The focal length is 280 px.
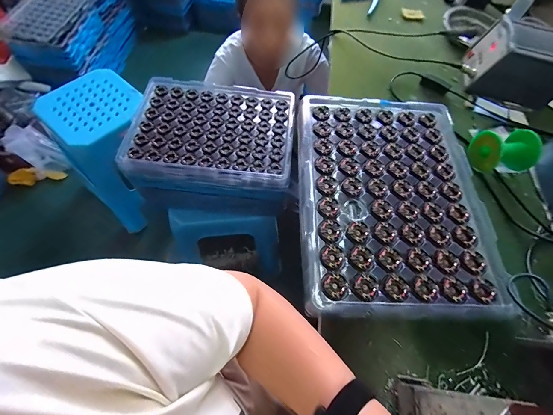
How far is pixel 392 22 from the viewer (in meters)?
0.706

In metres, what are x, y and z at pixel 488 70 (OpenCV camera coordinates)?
(0.424, -0.274, 0.553)

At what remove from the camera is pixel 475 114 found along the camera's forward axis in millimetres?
561

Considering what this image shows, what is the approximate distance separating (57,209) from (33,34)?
0.787 m

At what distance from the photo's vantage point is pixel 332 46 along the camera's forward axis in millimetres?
672

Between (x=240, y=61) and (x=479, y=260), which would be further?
(x=240, y=61)

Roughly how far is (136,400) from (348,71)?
2.465 ft

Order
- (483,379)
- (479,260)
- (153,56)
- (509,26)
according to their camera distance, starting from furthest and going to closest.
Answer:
(153,56) → (509,26) → (479,260) → (483,379)

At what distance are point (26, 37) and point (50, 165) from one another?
605 mm

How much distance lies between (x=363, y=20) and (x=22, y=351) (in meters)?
0.863

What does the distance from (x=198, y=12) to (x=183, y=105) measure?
1453mm

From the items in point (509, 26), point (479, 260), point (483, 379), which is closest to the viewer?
point (483, 379)

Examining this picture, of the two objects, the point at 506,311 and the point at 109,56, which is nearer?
the point at 506,311

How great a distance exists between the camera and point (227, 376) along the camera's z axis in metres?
0.423

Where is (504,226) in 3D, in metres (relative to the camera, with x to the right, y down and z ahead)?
(0.373, 0.032, 0.451)

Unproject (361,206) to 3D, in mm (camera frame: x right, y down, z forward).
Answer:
(128, -2, 414)

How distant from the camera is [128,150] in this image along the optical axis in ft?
1.972

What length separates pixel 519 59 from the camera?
1.728ft

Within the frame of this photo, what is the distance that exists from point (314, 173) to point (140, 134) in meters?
0.430

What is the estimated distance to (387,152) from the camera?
0.466 meters

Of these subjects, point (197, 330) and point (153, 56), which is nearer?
point (197, 330)

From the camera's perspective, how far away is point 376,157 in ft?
1.506

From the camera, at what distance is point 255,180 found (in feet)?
1.996
